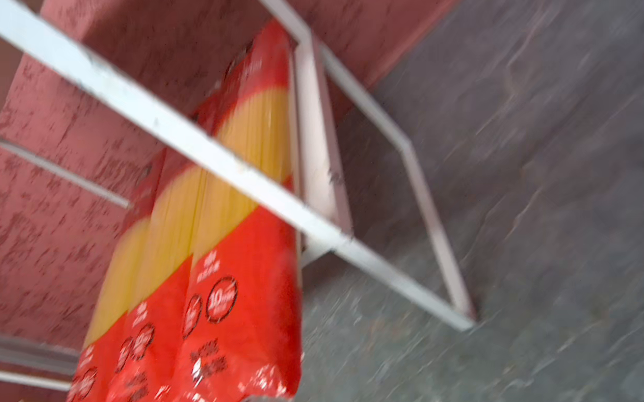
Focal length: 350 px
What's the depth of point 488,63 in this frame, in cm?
38.0 cm
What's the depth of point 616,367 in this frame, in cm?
20.3 cm
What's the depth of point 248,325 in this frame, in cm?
14.3 cm
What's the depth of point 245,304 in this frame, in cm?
14.9 cm
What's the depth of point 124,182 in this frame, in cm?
54.7 cm
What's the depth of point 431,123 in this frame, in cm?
39.6 cm
